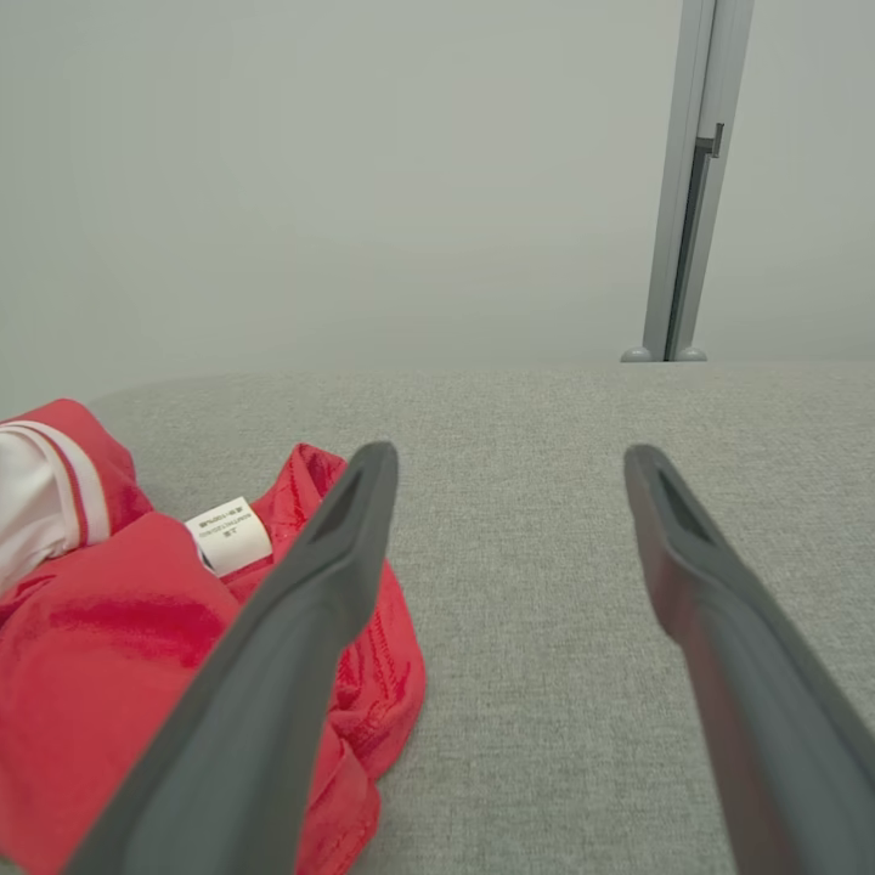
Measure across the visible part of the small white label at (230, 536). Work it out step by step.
Physical size ≈ 2.9 cm
Endpoints: (216, 506), (244, 565)
Size in pixels = sqrt((244 - 216)^2 + (565 - 506)^2) = 65 px
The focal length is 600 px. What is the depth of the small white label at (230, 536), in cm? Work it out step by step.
Depth = focal length * physical size / size in pixels = 600 * 2.9 / 65 = 26.8 cm
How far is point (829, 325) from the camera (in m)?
0.736
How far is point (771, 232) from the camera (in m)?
0.676
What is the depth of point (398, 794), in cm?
18.3
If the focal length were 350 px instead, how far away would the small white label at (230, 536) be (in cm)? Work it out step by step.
Depth = focal length * physical size / size in pixels = 350 * 2.9 / 65 = 15.6 cm
